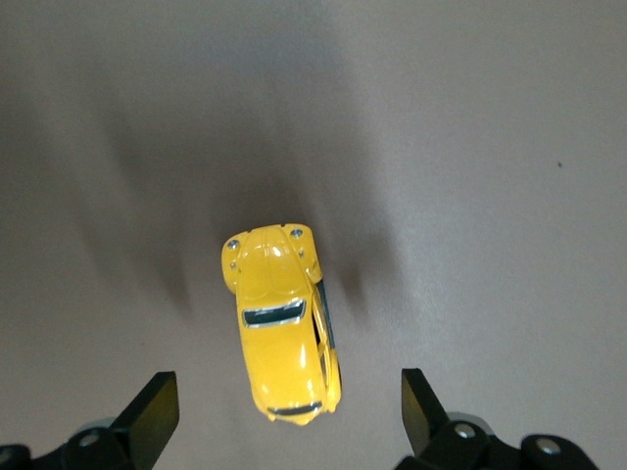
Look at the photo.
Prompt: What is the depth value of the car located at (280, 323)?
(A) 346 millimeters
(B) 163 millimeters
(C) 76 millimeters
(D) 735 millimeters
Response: B

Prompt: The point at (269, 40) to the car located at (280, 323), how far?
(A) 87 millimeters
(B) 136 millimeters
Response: B

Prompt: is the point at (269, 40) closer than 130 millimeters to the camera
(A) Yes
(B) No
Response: B

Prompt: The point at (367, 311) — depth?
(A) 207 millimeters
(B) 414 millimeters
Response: A

